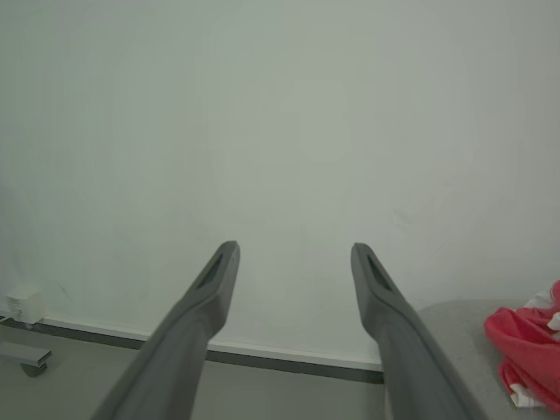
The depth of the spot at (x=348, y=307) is 61 cm.
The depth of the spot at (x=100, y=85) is 61 cm.
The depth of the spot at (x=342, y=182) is 54 cm.
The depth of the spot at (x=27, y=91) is 66 cm.
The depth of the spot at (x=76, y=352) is 80 cm.
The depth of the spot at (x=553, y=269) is 49 cm.
